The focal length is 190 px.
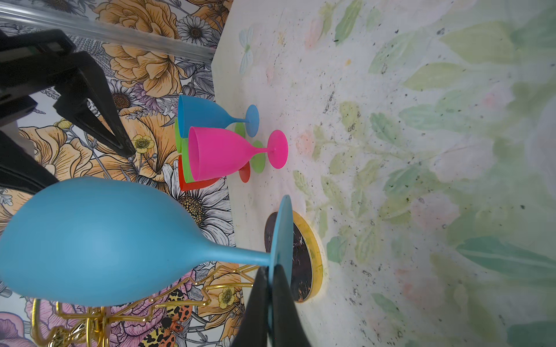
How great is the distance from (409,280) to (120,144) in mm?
328

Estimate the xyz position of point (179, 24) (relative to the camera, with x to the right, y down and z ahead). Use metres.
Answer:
(-0.313, -0.457, 0.669)

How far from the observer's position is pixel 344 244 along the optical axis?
277mm

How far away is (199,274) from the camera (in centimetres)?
62.3

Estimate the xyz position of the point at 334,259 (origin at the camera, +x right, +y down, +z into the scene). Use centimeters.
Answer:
(9.6, 13.0, 29.4)

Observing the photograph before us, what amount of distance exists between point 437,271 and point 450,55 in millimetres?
185

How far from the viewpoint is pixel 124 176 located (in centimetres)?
58.3

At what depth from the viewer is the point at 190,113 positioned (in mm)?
378

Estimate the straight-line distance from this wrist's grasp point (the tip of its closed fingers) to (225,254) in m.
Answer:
0.026

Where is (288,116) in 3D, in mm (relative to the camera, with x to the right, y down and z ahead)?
(33, -89, 369)

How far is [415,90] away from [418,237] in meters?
0.139

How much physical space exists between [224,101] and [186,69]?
0.250m

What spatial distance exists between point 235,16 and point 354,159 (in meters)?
0.514

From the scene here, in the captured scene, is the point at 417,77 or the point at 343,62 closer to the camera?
the point at 417,77

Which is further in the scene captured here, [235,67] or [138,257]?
[235,67]

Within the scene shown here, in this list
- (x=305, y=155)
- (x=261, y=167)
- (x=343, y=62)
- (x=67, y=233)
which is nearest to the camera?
(x=67, y=233)

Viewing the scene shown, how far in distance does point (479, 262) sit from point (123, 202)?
26.4cm

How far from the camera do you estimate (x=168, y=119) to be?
68.1cm

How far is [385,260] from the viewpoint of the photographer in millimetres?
230

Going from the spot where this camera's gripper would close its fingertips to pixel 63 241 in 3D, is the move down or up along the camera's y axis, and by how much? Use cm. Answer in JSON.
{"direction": "up", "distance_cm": 1.8}

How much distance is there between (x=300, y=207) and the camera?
356 mm

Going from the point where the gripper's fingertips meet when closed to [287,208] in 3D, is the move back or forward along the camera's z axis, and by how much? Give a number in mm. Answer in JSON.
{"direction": "forward", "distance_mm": 37}

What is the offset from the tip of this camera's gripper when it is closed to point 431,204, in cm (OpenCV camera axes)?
(15.6, -1.7, 9.4)

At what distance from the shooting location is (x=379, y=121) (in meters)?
0.225

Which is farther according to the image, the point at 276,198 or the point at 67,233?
the point at 276,198

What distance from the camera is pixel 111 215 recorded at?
0.096 m

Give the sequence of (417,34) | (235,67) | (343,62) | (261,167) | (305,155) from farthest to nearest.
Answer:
(235,67) > (261,167) > (305,155) > (343,62) > (417,34)
